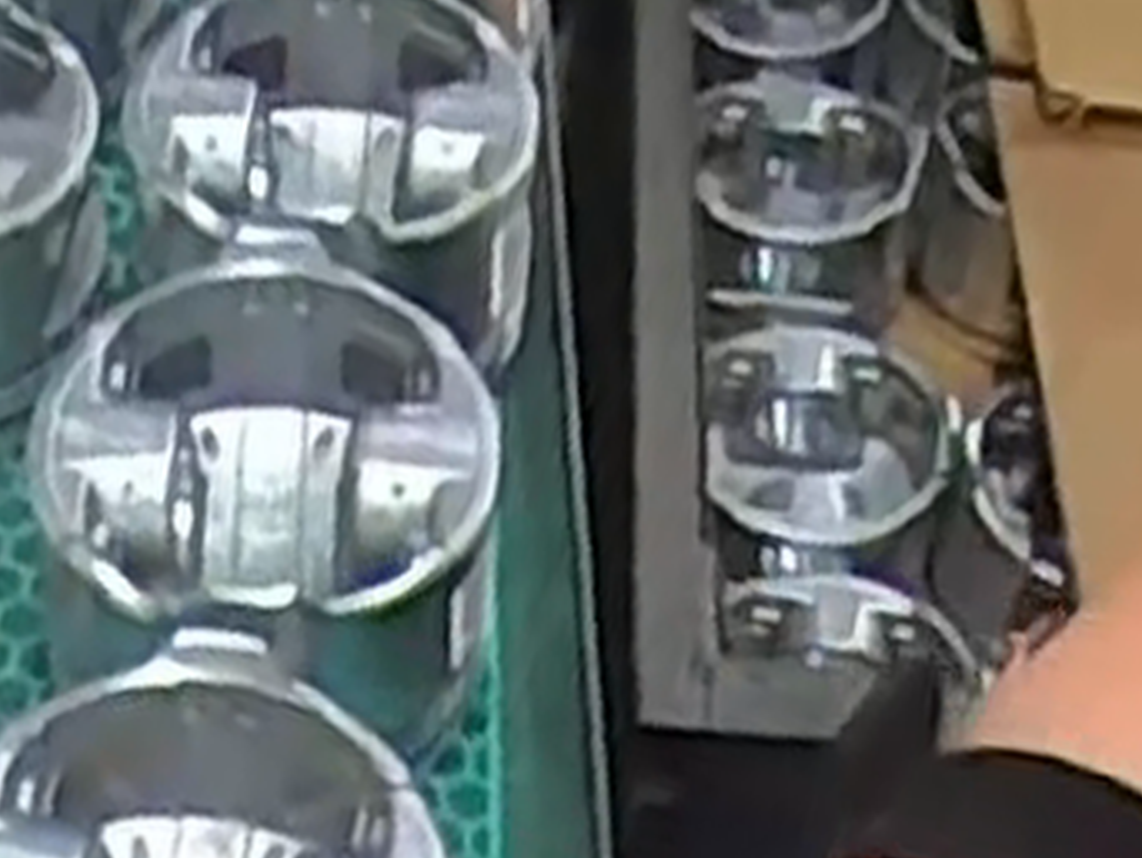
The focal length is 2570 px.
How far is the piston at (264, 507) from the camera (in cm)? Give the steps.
Edges: (372, 281), (372, 730)
Actual span ≈ 10.0 cm
Span in pixels = 730 - 281 = 449 px
Depth = focal length · actual span / span in pixels = 2570 · 10.0 / 449 = 57.2 cm
